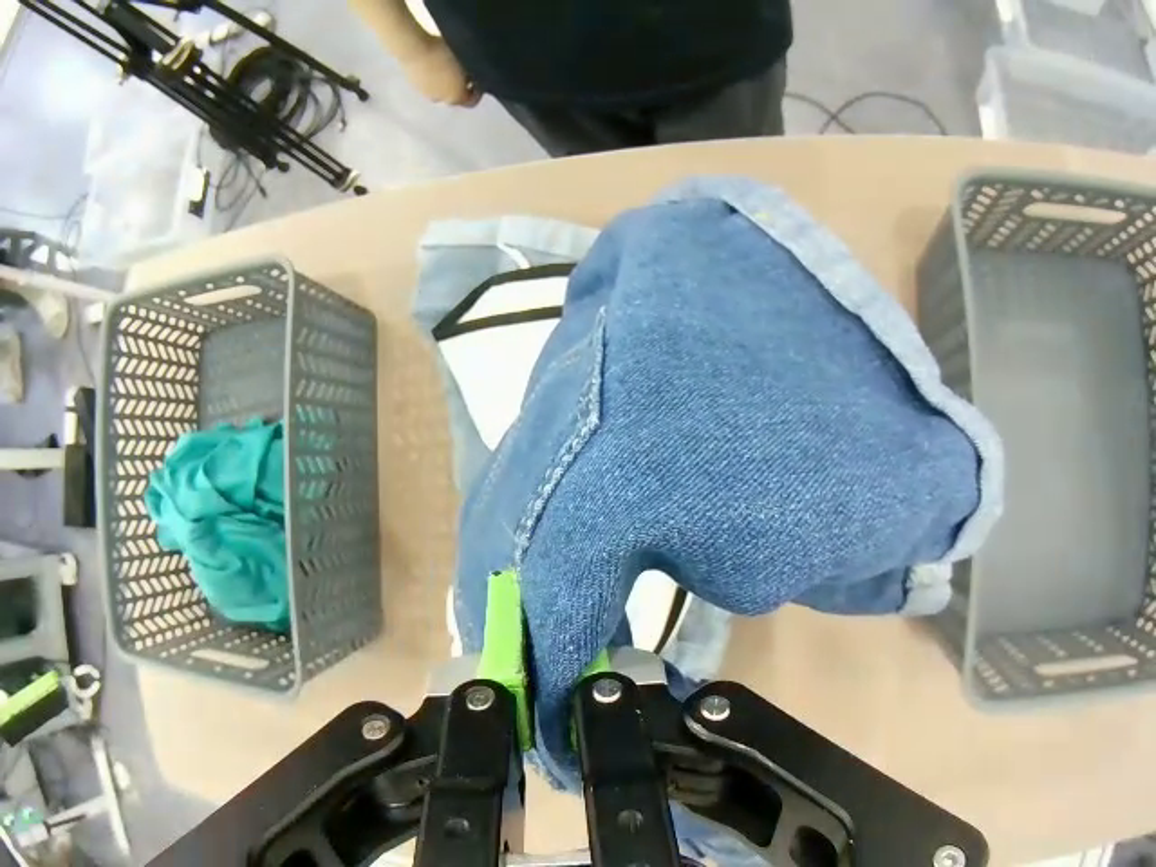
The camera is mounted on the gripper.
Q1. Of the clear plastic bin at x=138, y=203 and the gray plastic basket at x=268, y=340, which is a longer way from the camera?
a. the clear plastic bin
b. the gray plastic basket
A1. a

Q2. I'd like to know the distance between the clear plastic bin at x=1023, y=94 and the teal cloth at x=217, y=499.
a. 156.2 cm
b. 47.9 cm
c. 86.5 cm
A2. a

